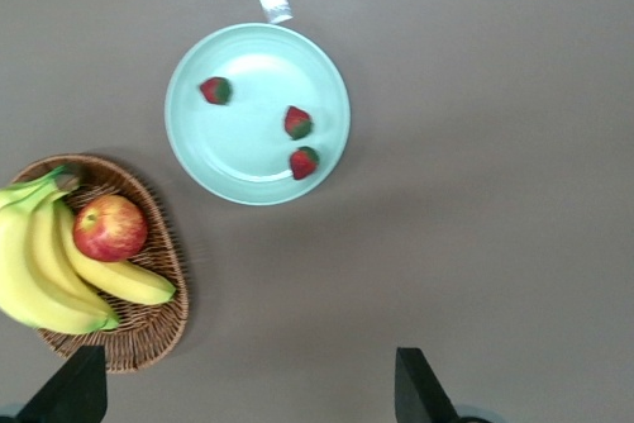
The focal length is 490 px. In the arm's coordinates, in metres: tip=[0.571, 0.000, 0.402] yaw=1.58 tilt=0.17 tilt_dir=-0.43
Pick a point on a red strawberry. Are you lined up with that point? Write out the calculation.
Red strawberry: pixel (303, 158)
Where the gripper would land: (300, 140)
Offset right in the picture ≈ 0.004 m
Offset up in the picture ≈ -0.016 m
Picture right, in the arm's axes = (cos(yaw), sin(yaw)) = (cos(1.58), sin(1.58)) = (-0.009, 1.000)
Picture up, in the arm's axes = (-sin(yaw), cos(yaw)) = (-1.000, -0.009)
Move = offset right * picture right + offset up * picture up = 0.004 * (-0.009, 1.000) + (-0.016) * (-1.000, -0.009) = (0.016, 0.004) m
Target = tip + move = (0.571, 0.000) + (0.016, 0.004) = (0.587, 0.004) m
Distance to move = sqrt(0.016^2 + 0.004^2) = 0.016 m
Lined up (within 0.02 m)? 0.016 < 0.02, so yes
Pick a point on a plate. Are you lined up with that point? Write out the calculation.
Plate: pixel (233, 147)
Where the gripper would land: (300, 140)
Offset right in the picture ≈ -0.076 m
Offset up in the picture ≈ -0.008 m
Picture right, in the arm's axes = (cos(yaw), sin(yaw)) = (cos(1.58), sin(1.58)) = (-0.009, 1.000)
Picture up, in the arm's axes = (-sin(yaw), cos(yaw)) = (-1.000, -0.009)
Move = offset right * picture right + offset up * picture up = -0.076 * (-0.009, 1.000) + (-0.008) * (-1.000, -0.009) = (0.009, -0.076) m
Target = tip + move = (0.571, 0.000) + (0.009, -0.076) = (0.580, -0.076) m
Distance to move = sqrt(0.009^2 + (-0.076)^2) = 0.077 m
Lined up (within 0.02 m)? 0.077 >= 0.02, so no
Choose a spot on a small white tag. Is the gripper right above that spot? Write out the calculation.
Small white tag: pixel (275, 1)
Where the gripper would land: (300, 140)
Offset right in the picture ≈ -0.026 m
Offset up in the picture ≈ 0.148 m
Picture right, in the arm's axes = (cos(yaw), sin(yaw)) = (cos(1.58), sin(1.58)) = (-0.009, 1.000)
Picture up, in the arm's axes = (-sin(yaw), cos(yaw)) = (-1.000, -0.009)
Move = offset right * picture right + offset up * picture up = -0.026 * (-0.009, 1.000) + 0.148 * (-1.000, -0.009) = (-0.148, -0.027) m
Target = tip + move = (0.571, 0.000) + (-0.148, -0.027) = (0.423, -0.027) m
Distance to move = sqrt((-0.148)^2 + (-0.027)^2) = 0.150 m
Lined up (within 0.02 m)? 0.150 >= 0.02, so no
